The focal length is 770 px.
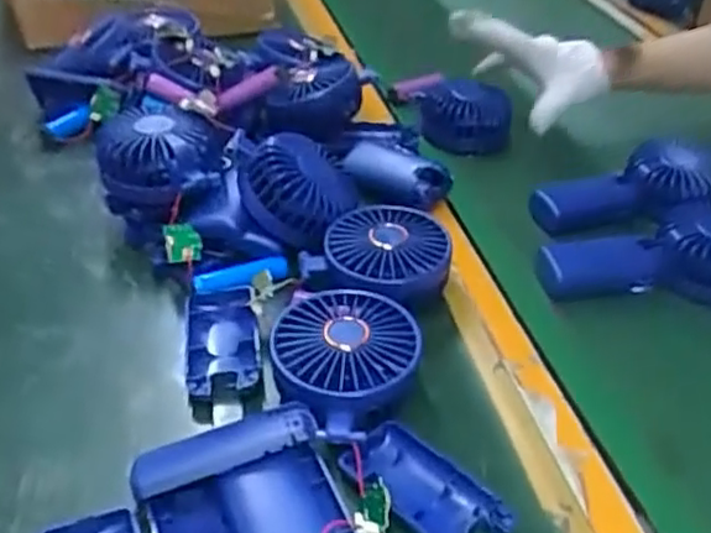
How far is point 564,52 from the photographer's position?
727 millimetres

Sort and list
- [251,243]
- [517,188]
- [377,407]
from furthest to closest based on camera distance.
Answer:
1. [517,188]
2. [251,243]
3. [377,407]

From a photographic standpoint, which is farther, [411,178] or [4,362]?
[411,178]

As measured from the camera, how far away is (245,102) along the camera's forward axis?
0.727m

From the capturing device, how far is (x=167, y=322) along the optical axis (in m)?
0.533

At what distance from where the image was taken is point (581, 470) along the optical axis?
428 mm

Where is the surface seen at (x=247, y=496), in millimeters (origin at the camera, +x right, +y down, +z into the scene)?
(-54, 116, 394)

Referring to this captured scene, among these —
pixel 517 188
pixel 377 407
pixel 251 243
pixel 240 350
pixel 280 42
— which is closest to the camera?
pixel 377 407

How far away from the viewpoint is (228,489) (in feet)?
1.269

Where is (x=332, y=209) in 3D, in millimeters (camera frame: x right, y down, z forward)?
(-16, -41, 569)

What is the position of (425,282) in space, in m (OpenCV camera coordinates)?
(0.047, 0.011, 0.513)

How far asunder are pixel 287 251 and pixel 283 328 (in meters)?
0.111

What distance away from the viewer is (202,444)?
406mm

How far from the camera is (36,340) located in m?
0.520

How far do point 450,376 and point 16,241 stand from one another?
35.2 centimetres

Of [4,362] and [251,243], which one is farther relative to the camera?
[251,243]

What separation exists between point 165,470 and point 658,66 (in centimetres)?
60.2

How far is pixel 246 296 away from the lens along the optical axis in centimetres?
52.9

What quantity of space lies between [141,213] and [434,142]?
11.02 inches

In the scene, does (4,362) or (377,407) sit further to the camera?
(4,362)

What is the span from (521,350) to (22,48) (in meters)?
0.683

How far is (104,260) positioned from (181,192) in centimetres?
7.7

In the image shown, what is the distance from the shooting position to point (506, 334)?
0.521 m
